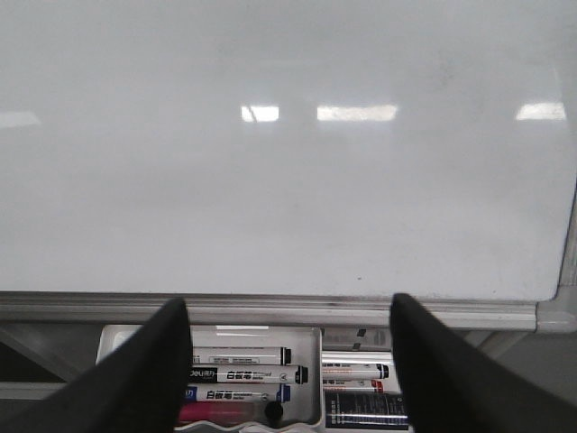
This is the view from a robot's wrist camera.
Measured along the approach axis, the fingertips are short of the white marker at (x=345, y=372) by 11 in.
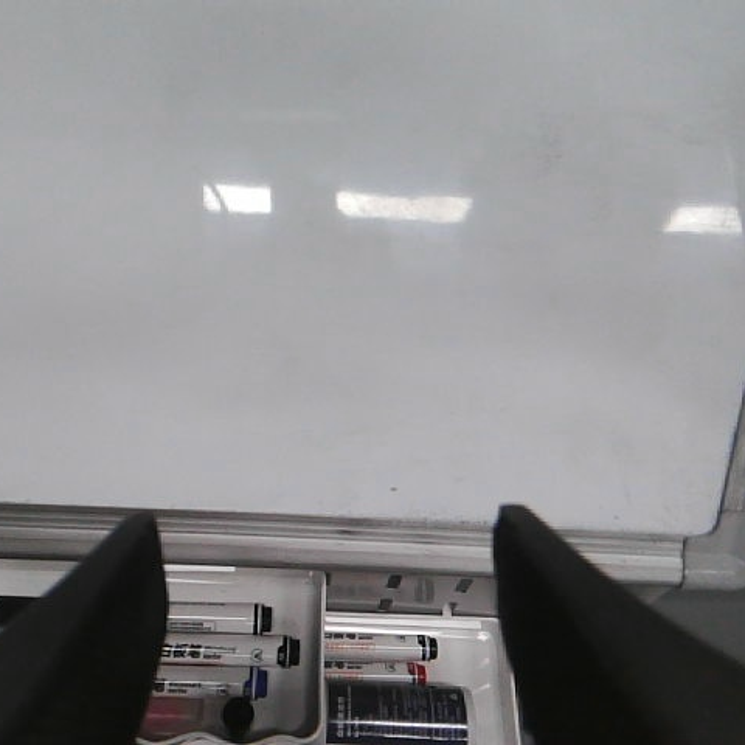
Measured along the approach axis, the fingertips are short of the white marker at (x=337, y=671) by 11 in.
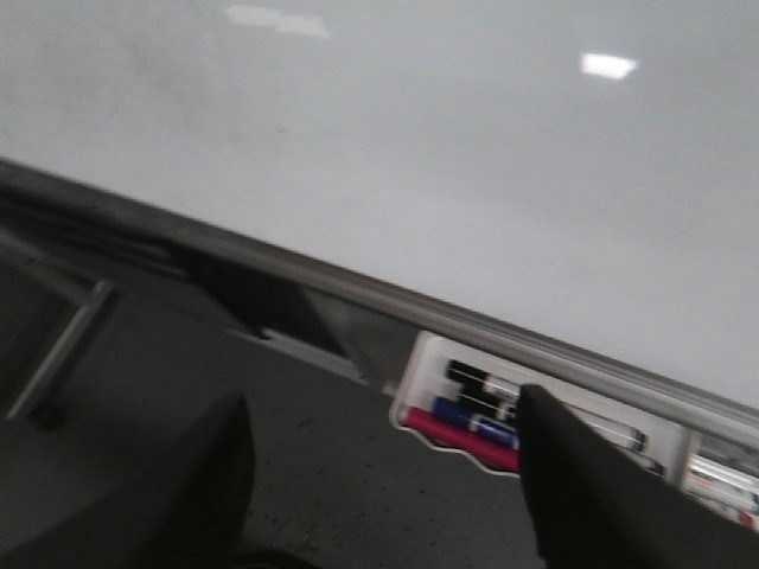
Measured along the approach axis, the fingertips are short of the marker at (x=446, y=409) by 11 in.
